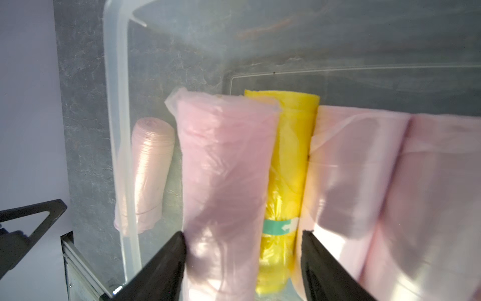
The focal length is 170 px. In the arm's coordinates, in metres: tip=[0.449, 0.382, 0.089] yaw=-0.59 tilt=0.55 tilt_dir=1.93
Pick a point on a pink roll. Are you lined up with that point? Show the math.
Pink roll: at (423, 264)
Spot straight below the gripper: (241, 243)
Offset right in the image ≈ 0.084 m
Offset up in the image ≈ 0.002 m
Image right, in the arm's axes = (cos(yaw), sin(yaw)) = (cos(-0.59), sin(-0.59)) = (0.831, -0.556)
Image up, in the arm's axes = (-sin(yaw), cos(yaw)) = (0.556, 0.831)
Move = offset right × image right + offset up × image up = 0.084 × (0.831, -0.556) + 0.002 × (0.556, 0.831) = (0.071, -0.045) m
Goal = tip + move = (0.449, 0.382) + (0.071, -0.045) = (0.520, 0.337) m
Distance to move = √(0.071² + (-0.045)²) = 0.084 m
Lined up (within 0.02 m)? 0.084 ≥ 0.02, so no
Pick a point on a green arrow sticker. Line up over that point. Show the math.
Green arrow sticker: at (276, 228)
Spot straight below the gripper: (241, 243)
Offset right in the image ≈ 0.013 m
Offset up in the image ≈ -0.002 m
Image right, in the arm's axes = (cos(yaw), sin(yaw)) = (cos(-0.59), sin(-0.59)) = (0.831, -0.556)
Image up, in the arm's axes = (-sin(yaw), cos(yaw)) = (0.556, 0.831)
Move = offset right × image right + offset up × image up = 0.013 × (0.831, -0.556) + (-0.002) × (0.556, 0.831) = (0.010, -0.009) m
Goal = tip + move = (0.449, 0.382) + (0.010, -0.009) = (0.459, 0.373) m
Distance to move = √(0.010² + (-0.009)²) = 0.013 m
Lined up already (within 0.02 m)? 0.013 < 0.02, so yes
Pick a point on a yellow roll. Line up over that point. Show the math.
Yellow roll: at (299, 104)
Spot straight below the gripper: (241, 243)
Offset right in the image ≈ 0.024 m
Offset up in the image ≈ 0.072 m
Image right, in the arm's axes = (cos(yaw), sin(yaw)) = (cos(-0.59), sin(-0.59)) = (0.831, -0.556)
Image up, in the arm's axes = (-sin(yaw), cos(yaw)) = (0.556, 0.831)
Move = offset right × image right + offset up × image up = 0.024 × (0.831, -0.556) + 0.072 × (0.556, 0.831) = (0.060, 0.046) m
Goal = tip + move = (0.449, 0.382) + (0.060, 0.046) = (0.509, 0.428) m
Distance to move = √(0.060² + 0.046²) = 0.076 m
Lined up already (within 0.02 m)? 0.076 ≥ 0.02, so no
